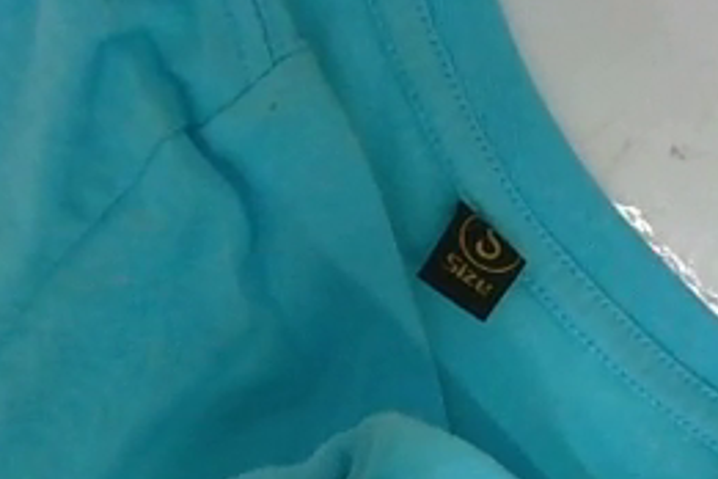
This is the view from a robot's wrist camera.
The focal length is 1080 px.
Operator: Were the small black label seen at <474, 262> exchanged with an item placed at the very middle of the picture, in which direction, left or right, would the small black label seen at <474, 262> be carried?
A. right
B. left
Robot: B. left
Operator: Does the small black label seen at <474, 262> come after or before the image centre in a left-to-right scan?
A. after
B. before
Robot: A. after
